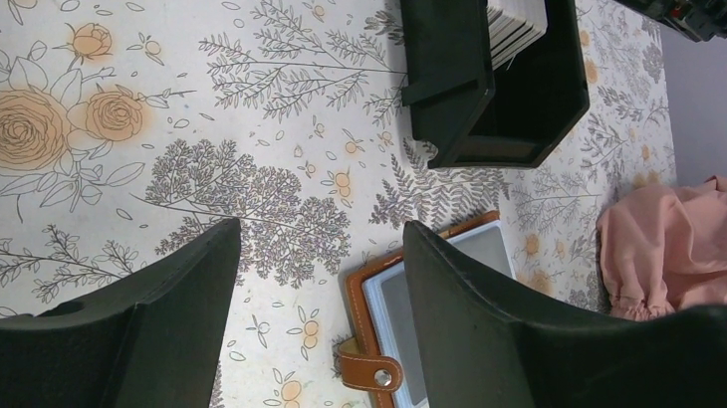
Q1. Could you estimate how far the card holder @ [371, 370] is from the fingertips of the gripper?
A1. 14.3 centimeters.

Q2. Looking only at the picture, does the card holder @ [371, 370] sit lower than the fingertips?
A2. Yes.

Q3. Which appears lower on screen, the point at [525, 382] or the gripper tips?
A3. The point at [525, 382].

